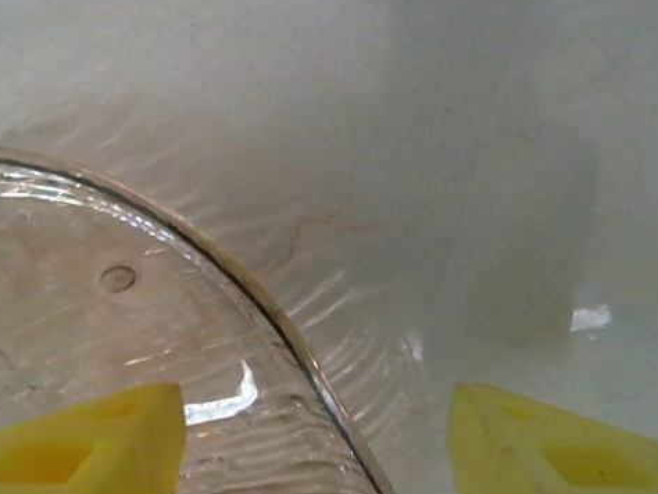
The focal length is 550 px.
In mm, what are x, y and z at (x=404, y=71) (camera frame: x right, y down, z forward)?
(12, -28, 87)

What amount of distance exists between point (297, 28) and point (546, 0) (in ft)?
0.124

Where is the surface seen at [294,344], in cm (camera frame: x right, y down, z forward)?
(-0.7, 2.0, 11.4)

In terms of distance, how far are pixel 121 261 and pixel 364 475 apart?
0.071 metres

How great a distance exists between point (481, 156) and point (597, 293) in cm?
3.2

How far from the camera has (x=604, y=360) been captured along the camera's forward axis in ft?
0.334

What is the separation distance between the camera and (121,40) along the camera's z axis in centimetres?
9.3

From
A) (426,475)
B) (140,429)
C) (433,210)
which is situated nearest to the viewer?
(140,429)

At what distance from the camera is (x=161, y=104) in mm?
96

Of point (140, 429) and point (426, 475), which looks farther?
point (426, 475)

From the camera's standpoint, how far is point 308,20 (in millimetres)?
86

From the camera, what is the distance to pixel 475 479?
8.4cm

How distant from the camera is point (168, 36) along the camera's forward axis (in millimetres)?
91

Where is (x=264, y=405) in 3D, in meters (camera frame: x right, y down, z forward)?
(-0.014, 0.035, 0.121)

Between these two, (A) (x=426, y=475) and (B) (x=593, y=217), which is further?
(A) (x=426, y=475)

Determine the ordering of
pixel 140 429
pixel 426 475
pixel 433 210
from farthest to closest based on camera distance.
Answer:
pixel 426 475
pixel 433 210
pixel 140 429

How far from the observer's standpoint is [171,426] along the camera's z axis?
8.8cm

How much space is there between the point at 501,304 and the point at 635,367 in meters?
0.027

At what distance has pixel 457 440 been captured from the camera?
92 millimetres

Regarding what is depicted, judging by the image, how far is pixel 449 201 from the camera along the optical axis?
95 mm

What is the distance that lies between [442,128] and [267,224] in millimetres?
36

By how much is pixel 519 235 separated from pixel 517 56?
30mm

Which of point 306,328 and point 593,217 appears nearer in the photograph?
point 593,217
